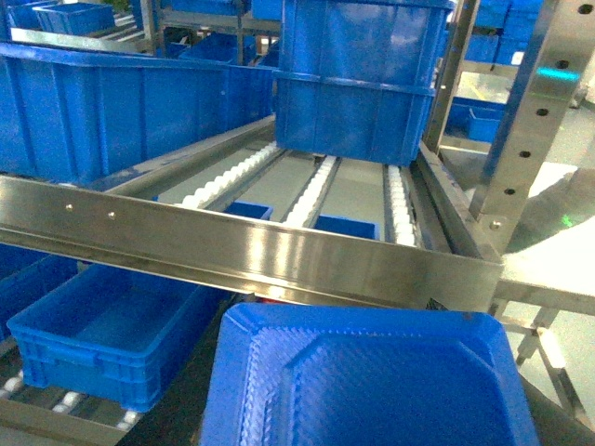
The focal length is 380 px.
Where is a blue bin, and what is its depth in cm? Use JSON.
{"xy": [307, 375], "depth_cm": 6.6}
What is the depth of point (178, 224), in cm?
43.5
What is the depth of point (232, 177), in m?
0.650
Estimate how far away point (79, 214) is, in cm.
45.6
